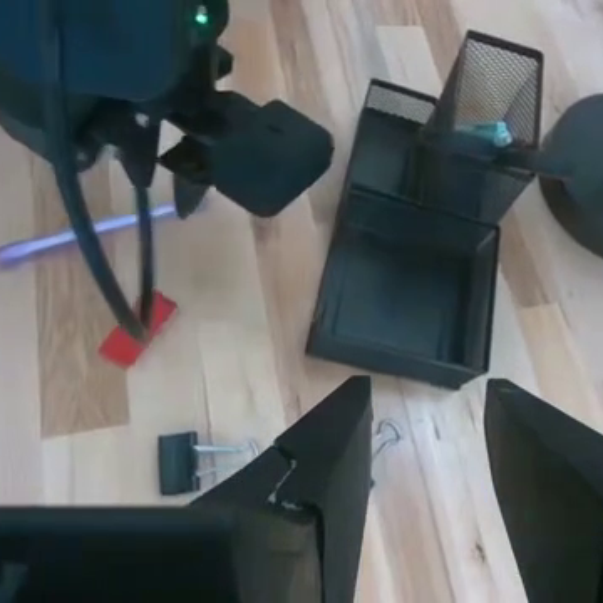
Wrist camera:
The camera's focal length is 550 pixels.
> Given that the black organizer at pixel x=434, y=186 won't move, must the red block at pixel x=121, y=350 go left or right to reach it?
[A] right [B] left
[A] right
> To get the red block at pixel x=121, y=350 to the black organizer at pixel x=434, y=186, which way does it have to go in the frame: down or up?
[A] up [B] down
[A] up
